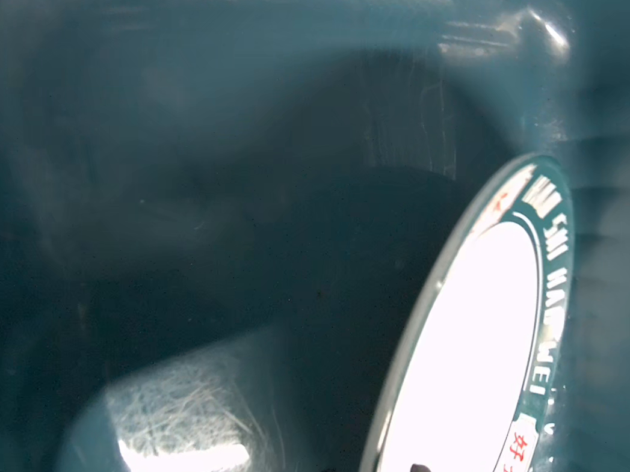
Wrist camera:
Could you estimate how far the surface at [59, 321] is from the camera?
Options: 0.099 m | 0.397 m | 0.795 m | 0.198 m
0.099 m
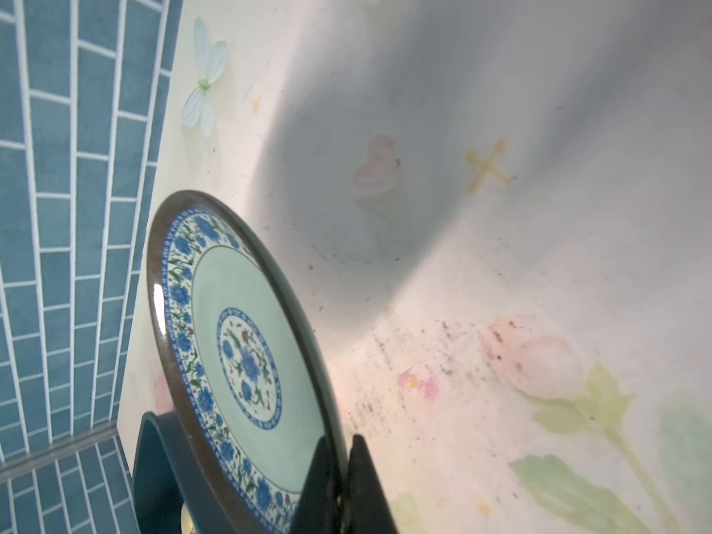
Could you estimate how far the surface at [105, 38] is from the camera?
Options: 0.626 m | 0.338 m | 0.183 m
0.338 m
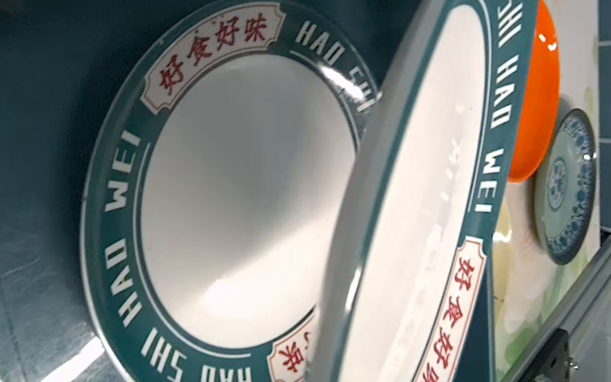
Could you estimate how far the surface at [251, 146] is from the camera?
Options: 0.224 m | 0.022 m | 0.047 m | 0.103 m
0.224 m
